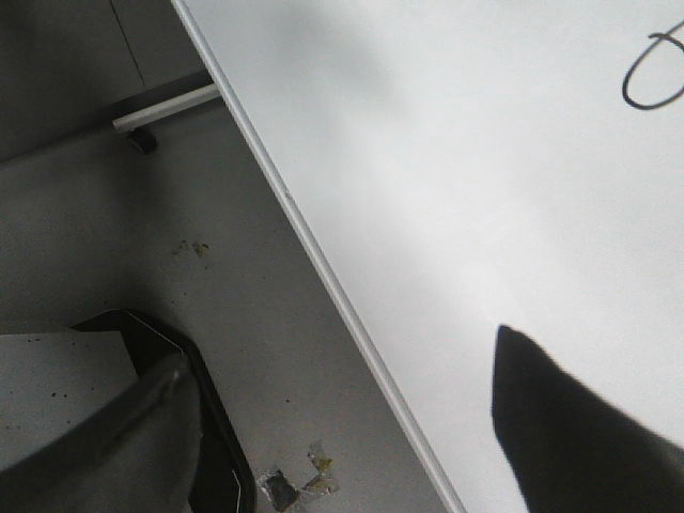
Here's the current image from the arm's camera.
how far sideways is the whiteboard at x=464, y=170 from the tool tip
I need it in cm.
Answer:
right 7.9 centimeters
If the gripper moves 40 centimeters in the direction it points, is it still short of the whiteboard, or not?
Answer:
no
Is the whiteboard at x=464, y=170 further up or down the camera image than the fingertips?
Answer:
up
